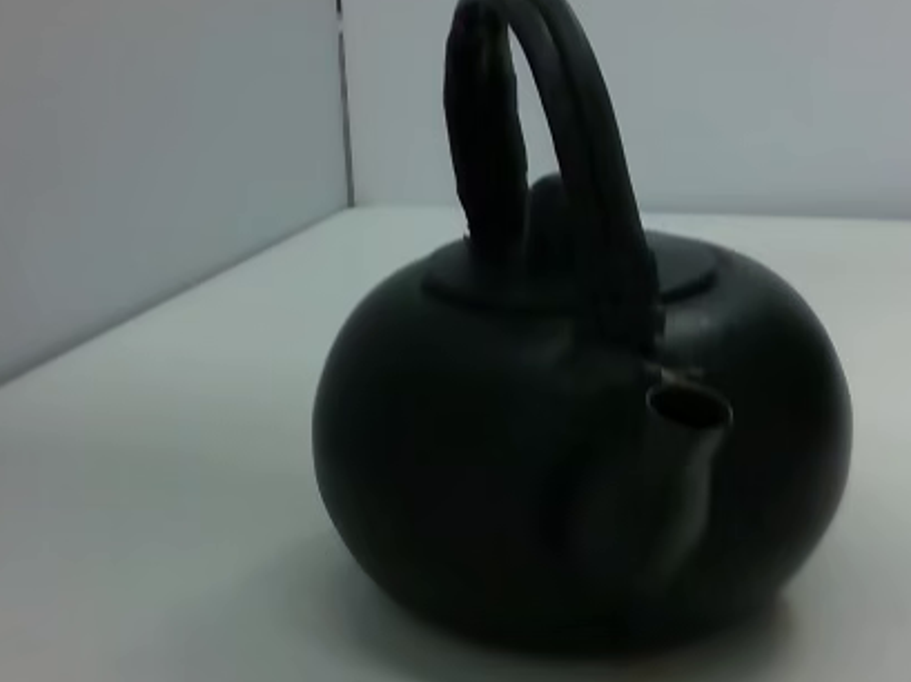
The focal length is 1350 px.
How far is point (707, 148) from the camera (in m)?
0.73
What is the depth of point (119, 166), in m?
0.62
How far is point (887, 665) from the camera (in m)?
0.32
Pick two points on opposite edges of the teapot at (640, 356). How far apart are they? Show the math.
True size ≈ 11.6 cm
Opposite edges: (402, 269), (849, 433)
Apparent size = √((849 - 402)² + (433 - 269)²) = 476 px
